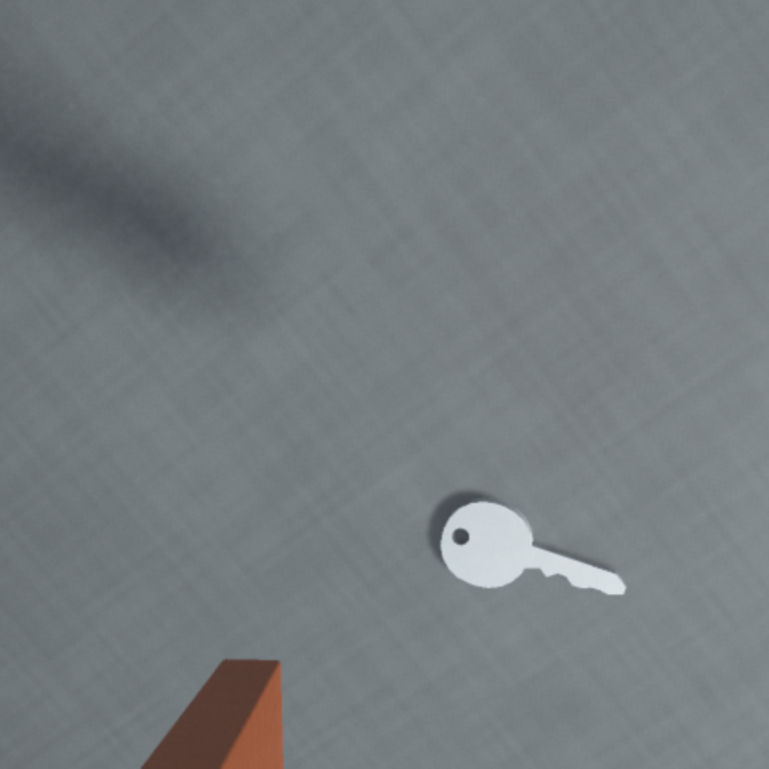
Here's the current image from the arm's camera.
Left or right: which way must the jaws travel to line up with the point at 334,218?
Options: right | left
left
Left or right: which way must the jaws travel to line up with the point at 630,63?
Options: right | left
right
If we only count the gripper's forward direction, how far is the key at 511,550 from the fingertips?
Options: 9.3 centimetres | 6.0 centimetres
9.3 centimetres
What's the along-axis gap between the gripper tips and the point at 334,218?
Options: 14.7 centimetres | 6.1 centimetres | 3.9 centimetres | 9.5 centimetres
9.5 centimetres
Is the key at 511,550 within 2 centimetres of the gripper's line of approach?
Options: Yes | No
Yes
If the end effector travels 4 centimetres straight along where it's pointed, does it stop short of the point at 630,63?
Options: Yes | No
Yes
